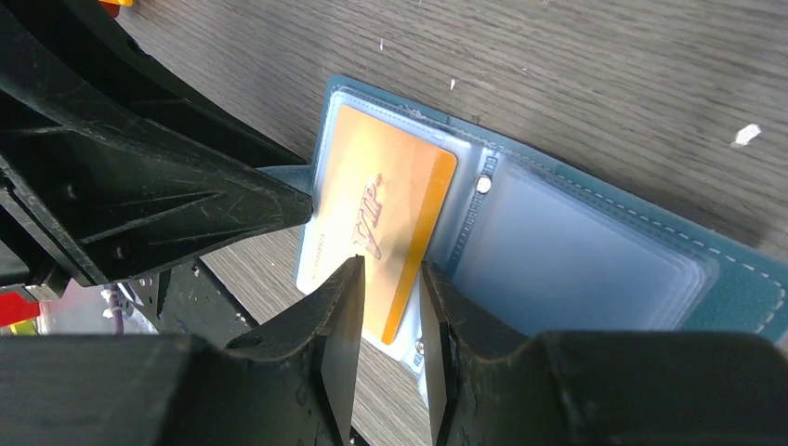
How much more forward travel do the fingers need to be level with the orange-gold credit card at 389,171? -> Looks like 2.7 centimetres.
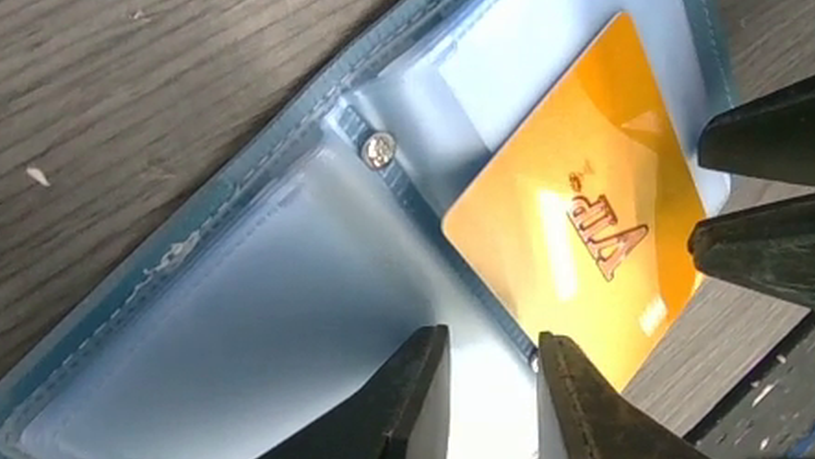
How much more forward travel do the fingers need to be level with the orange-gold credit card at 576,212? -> Looks like 2.6 centimetres.
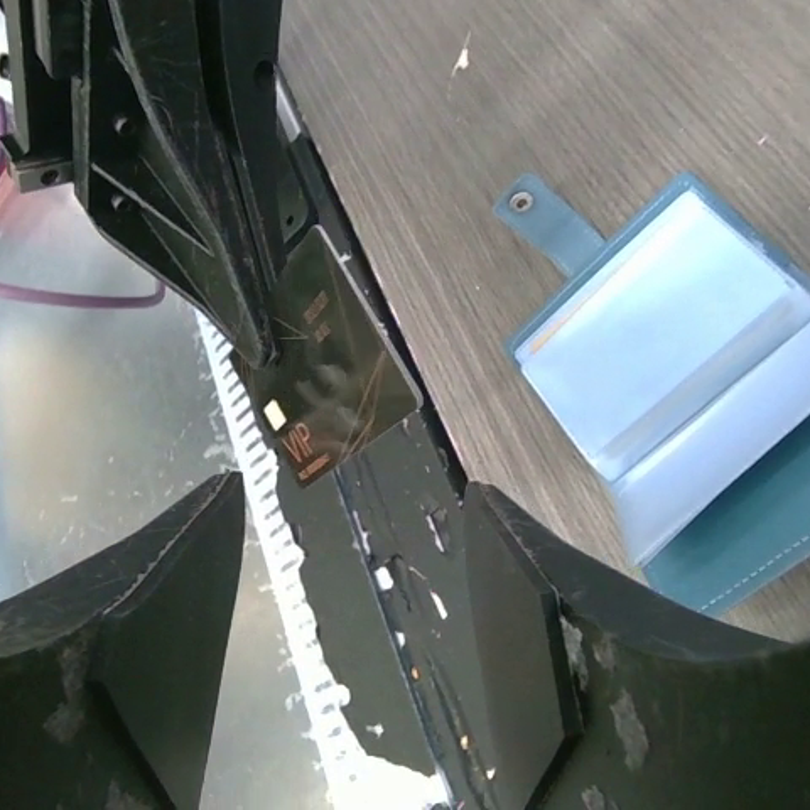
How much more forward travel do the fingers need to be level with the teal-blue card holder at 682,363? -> Looks like 10.2 centimetres.
